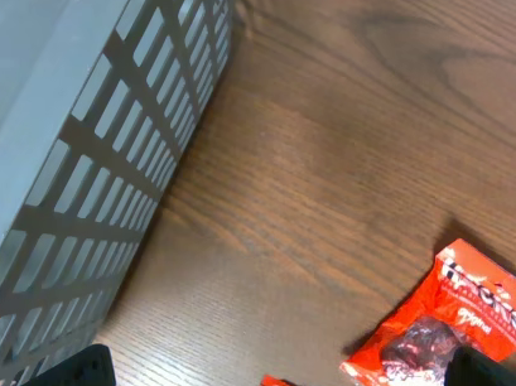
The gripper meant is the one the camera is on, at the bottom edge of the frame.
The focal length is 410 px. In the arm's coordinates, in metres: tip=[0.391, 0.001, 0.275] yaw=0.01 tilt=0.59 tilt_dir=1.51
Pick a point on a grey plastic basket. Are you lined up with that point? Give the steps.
Grey plastic basket: pixel (25, 160)
Where the gripper would land: (260, 301)
Offset right in the picture ≈ -0.071 m
Offset up in the picture ≈ 0.054 m
Picture right, in the arm's axes = (cos(yaw), sin(yaw)) = (cos(0.01), sin(0.01)) = (1.000, 0.010)
Picture up, in the arm's axes = (-sin(yaw), cos(yaw)) = (-0.010, 1.000)
Move = offset right * picture right + offset up * picture up = -0.071 * (1.000, 0.010) + 0.054 * (-0.010, 1.000) = (-0.072, 0.053) m
Goal = tip + move = (0.391, 0.001) + (-0.072, 0.053) = (0.319, 0.054) m
Length of the move = sqrt((-0.072)^2 + 0.053^2) = 0.089 m
Lined up (within 0.02 m)? 0.089 >= 0.02, so no
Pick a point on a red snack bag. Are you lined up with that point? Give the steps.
Red snack bag: pixel (471, 307)
Where the gripper would land: (260, 301)
Offset right in the picture ≈ 0.179 m
Offset up in the picture ≈ -0.003 m
Picture right, in the arm's axes = (cos(yaw), sin(yaw)) = (cos(0.01), sin(0.01)) = (1.000, 0.010)
Picture up, in the arm's axes = (-sin(yaw), cos(yaw)) = (-0.010, 1.000)
Move = offset right * picture right + offset up * picture up = 0.179 * (1.000, 0.010) + (-0.003) * (-0.010, 1.000) = (0.179, -0.001) m
Goal = tip + move = (0.391, 0.001) + (0.179, -0.001) = (0.570, 0.000) m
Length of the move = sqrt(0.179^2 + (-0.001)^2) = 0.179 m
Lined up (within 0.02 m)? 0.179 >= 0.02, so no
